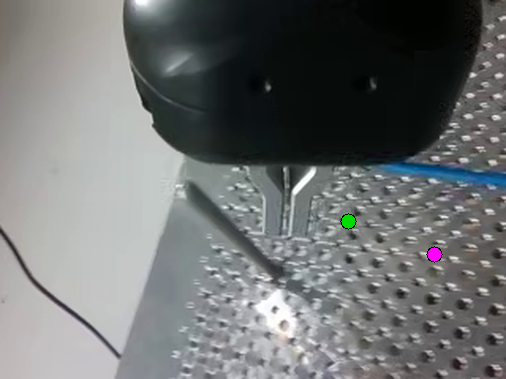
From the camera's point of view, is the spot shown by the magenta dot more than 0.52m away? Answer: nope
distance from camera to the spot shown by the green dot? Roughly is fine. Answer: 0.38m.
